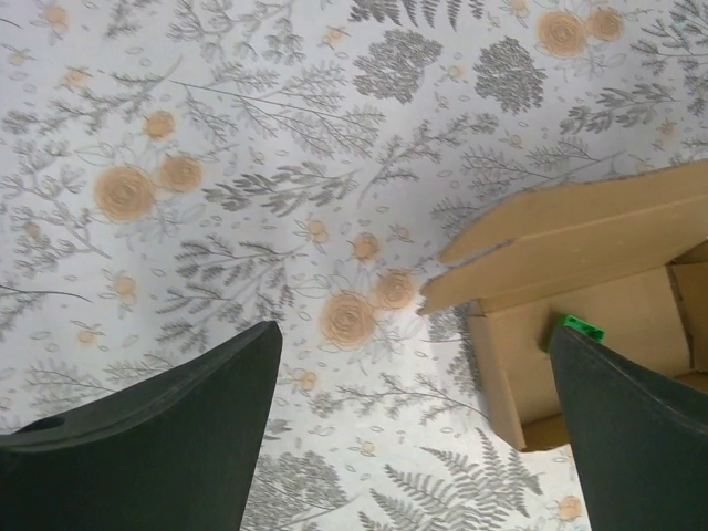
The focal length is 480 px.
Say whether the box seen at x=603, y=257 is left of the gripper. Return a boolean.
false

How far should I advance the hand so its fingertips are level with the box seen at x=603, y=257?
That'd be 0.119 m.

